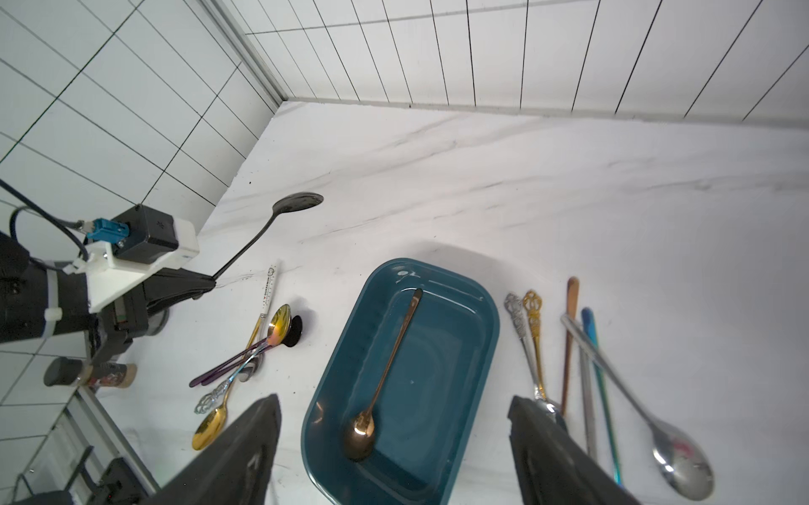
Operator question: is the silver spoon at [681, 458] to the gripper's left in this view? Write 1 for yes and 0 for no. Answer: 0
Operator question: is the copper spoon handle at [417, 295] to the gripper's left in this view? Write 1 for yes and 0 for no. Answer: 0
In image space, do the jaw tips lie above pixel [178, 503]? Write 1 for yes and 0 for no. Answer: 1
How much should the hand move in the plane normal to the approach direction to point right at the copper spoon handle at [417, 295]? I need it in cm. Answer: 3.0 cm right, 13.8 cm down
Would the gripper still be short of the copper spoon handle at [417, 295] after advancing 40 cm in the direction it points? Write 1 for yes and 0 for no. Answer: 0
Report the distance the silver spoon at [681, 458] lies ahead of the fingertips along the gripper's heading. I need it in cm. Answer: around 9.0 cm
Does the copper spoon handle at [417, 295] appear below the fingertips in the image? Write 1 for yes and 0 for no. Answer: 0
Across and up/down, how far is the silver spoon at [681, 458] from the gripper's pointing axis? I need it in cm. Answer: 25.8 cm right, 18.1 cm down
